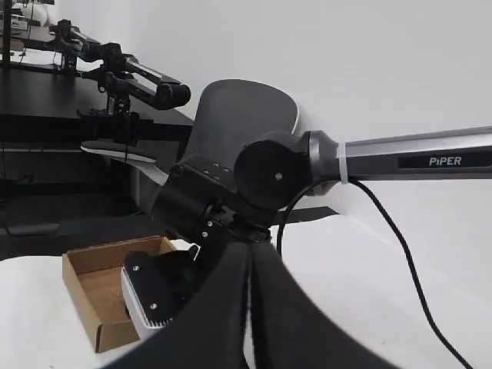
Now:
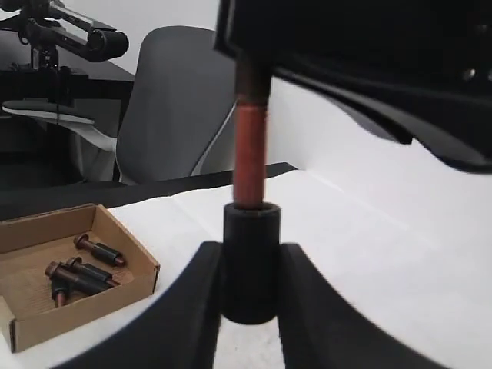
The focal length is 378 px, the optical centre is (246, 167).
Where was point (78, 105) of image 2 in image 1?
[141, 145]
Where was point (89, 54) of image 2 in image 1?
[157, 103]
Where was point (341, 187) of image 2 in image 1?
[381, 233]
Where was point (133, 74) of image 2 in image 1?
[192, 119]
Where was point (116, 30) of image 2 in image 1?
[181, 83]
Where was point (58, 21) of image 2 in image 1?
[132, 74]
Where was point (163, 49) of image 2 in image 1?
[220, 99]
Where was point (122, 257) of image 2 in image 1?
hidden
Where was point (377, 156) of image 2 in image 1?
[416, 206]
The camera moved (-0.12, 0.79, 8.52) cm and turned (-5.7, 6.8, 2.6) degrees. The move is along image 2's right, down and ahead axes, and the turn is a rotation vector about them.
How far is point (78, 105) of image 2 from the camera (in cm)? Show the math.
In image 1: (141, 145)
Lens distortion: small
With the camera's turn undone = (141, 145) rotated by (5.7, -6.8, -2.6) degrees = (88, 111)
Parallax in x = 88 - 78 = 10 px
Pixels from centre = 88 - 246 = -158 px
Depth = (focal length * move right - pixels from centre * move ahead) / parallax = (378 * (-0.12) - (-158) * 8.52) / 10 = (-45.36 - (-1346.16)) / 10 = 1300.8 / 10 = 130.1 cm
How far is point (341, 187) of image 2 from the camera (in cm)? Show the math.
In image 1: (381, 233)
Lens distortion: small
With the camera's turn undone = (381, 233) rotated by (5.7, -6.8, -2.6) degrees = (333, 188)
Parallax in x = 333 - 341 = -8 px, too small to triangulate
Estimated depth ~ 87.0 cm
